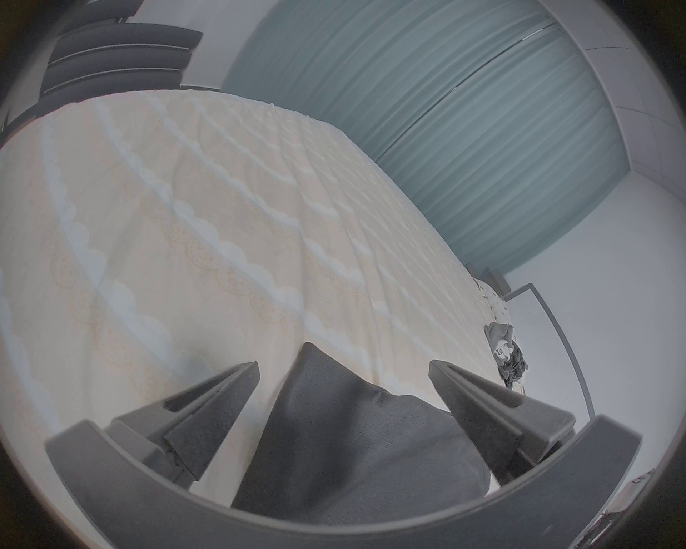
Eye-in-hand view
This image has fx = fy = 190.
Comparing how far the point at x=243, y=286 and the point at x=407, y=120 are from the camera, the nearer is the point at x=243, y=286.
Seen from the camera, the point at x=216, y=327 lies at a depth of 94 millimetres.
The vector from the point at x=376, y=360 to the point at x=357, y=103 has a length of 1639 millimetres.
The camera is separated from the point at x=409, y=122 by 1082 millimetres.
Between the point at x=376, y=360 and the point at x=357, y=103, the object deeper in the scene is the point at x=357, y=103.
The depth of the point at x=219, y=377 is 66 millimetres.
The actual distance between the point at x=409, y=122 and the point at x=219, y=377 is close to 1644 millimetres.
